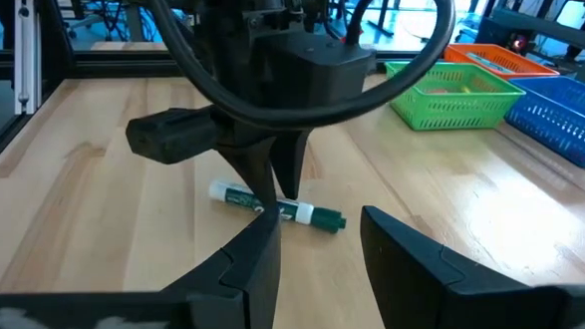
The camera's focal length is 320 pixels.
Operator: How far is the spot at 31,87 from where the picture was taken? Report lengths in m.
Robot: about 0.393 m
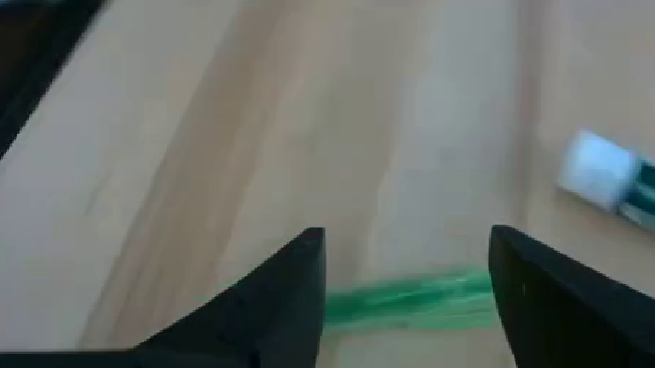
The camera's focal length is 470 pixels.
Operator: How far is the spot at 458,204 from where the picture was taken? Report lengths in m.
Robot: about 0.140 m
